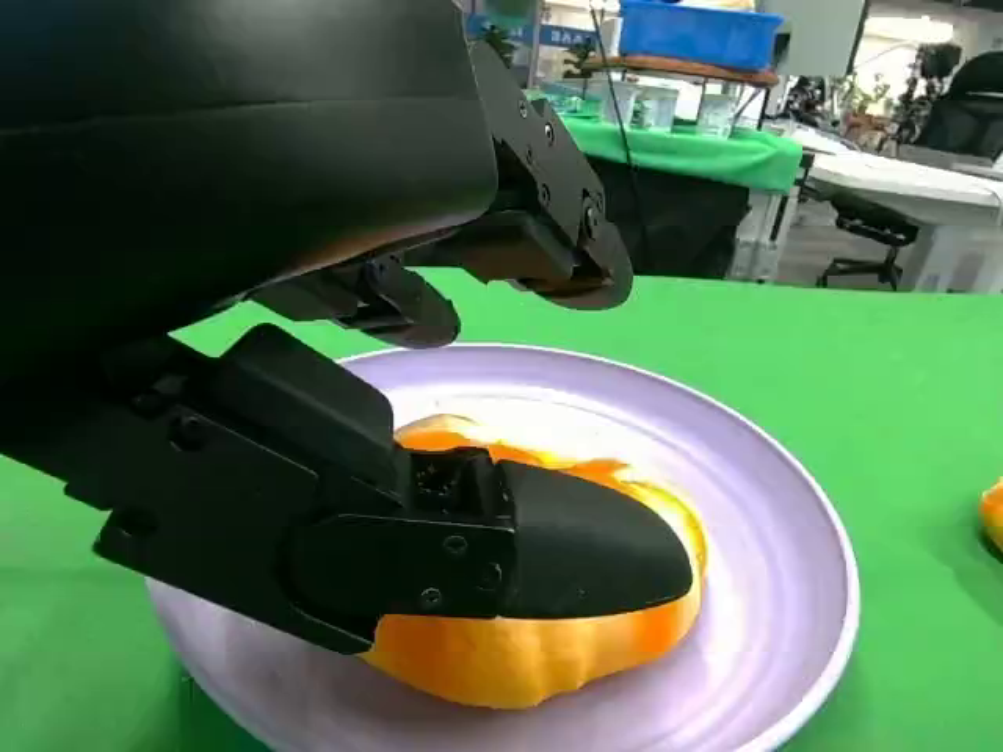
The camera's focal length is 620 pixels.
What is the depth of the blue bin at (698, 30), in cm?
94.0
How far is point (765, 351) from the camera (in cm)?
37.0
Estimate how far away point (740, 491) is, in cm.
21.0
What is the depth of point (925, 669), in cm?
16.3
